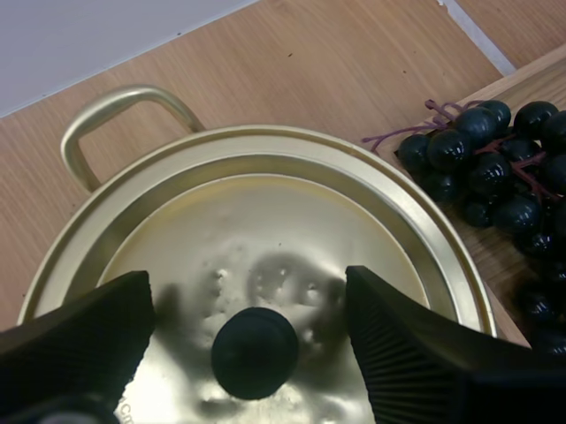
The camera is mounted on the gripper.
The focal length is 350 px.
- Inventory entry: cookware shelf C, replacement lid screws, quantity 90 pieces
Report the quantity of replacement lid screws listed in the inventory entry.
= The entry lists 90 pieces.
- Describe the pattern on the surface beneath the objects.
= The surface has a light brown wood-grain pattern of fine streaks.
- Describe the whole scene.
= A shiny gold-coloured pot with a lid and a round black knob sits on a wooden surface, with a loop handle at its upper left. A bunch of dark, glossy grapes lies to the right. Two dark gripper fingers reach in from the bottom, one on each side of the knob.
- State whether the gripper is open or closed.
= The gripper is open, with its two fingers held apart.
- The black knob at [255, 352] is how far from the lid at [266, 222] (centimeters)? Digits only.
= 5.4
